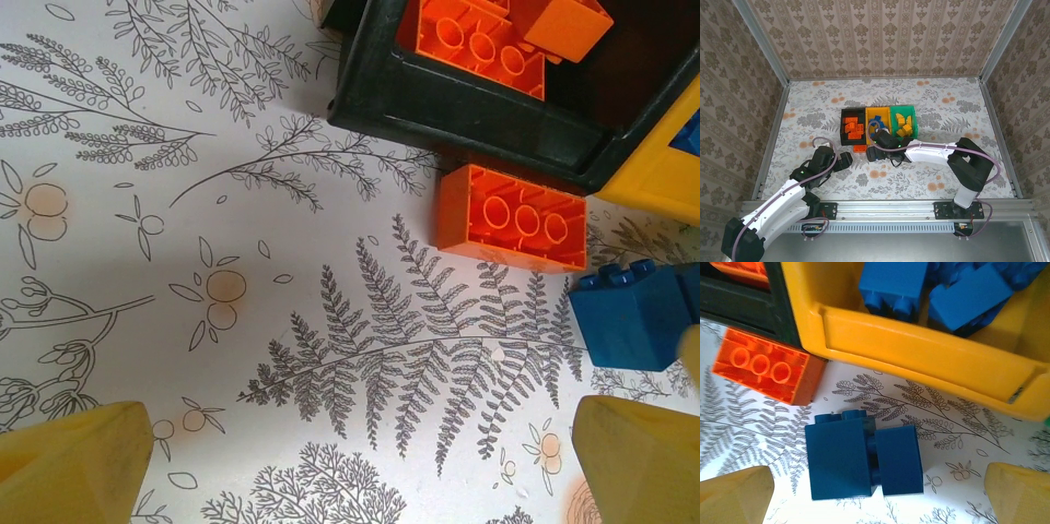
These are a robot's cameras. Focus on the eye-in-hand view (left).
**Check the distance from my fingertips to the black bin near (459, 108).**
Approximately 10.5 cm

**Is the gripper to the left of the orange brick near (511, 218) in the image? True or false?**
True

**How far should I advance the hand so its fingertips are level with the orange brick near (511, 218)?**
Approximately 9.2 cm

